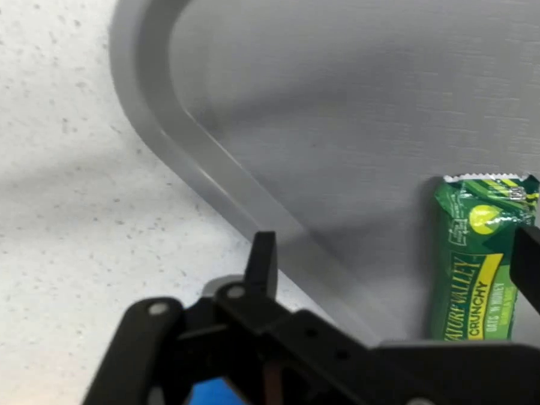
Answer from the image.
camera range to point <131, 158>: 9.1in.
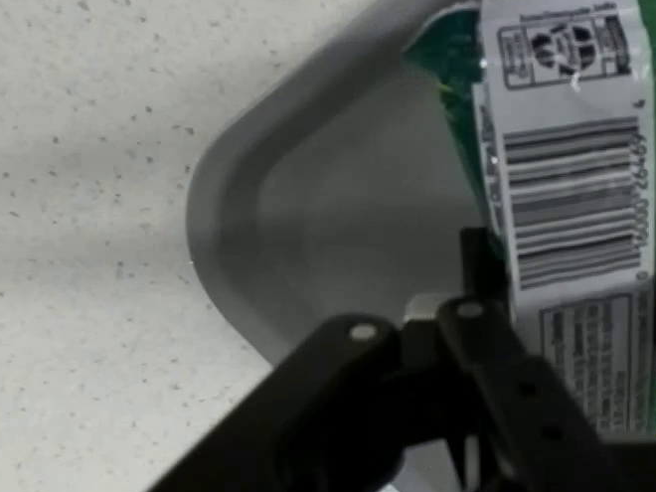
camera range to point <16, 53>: 10.2in.
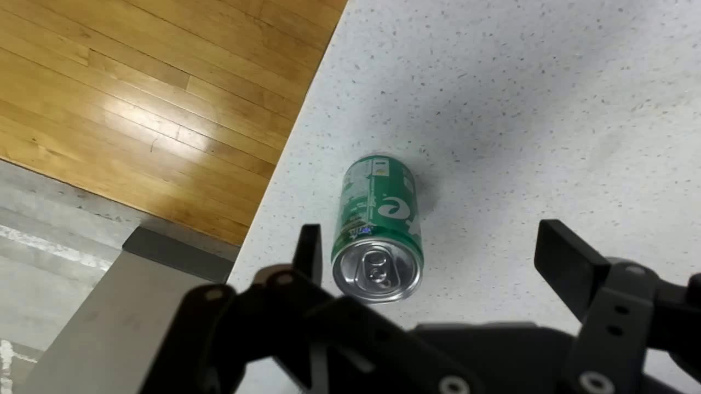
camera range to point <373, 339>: 3.3in.
